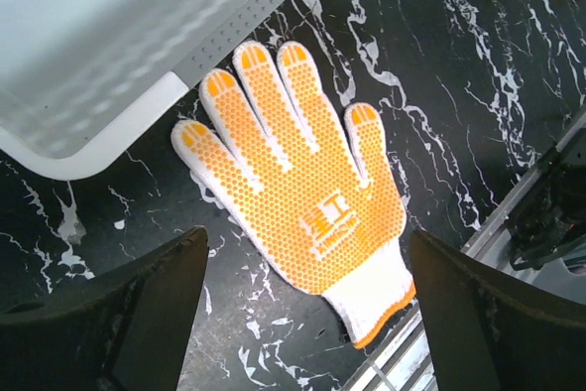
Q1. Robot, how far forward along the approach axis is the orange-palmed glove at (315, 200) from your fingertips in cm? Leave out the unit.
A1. 9.4

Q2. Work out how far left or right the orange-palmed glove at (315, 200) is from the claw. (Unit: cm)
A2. right by 0.4

